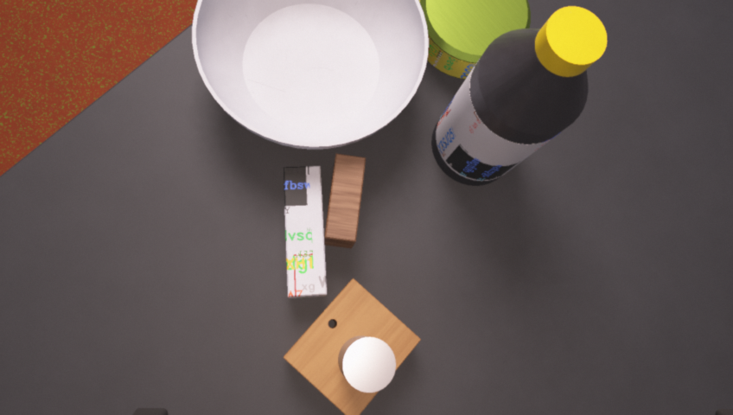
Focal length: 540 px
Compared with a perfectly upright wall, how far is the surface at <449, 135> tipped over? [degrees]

0 degrees

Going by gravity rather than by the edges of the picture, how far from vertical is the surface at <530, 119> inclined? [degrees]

31 degrees

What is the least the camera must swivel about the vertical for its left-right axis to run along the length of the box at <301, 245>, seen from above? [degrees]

86 degrees

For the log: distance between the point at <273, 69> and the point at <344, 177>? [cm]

10.5 centimetres

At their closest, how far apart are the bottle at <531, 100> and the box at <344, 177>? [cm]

5.6 centimetres

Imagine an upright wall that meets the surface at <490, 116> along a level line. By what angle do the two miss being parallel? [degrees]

1 degree

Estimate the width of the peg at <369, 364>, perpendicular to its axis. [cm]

2.9 centimetres

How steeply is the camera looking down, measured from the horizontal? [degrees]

76 degrees

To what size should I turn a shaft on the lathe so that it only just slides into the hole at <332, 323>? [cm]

0.6 centimetres

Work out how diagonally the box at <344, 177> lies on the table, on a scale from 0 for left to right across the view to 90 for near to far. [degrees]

83 degrees

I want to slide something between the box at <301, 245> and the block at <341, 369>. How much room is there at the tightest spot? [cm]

0.6 centimetres

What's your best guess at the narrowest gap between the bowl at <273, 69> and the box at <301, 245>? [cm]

1.3 centimetres

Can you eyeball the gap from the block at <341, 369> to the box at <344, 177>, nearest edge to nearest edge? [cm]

2.3 centimetres

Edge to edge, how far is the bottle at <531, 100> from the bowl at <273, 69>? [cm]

2.5 centimetres

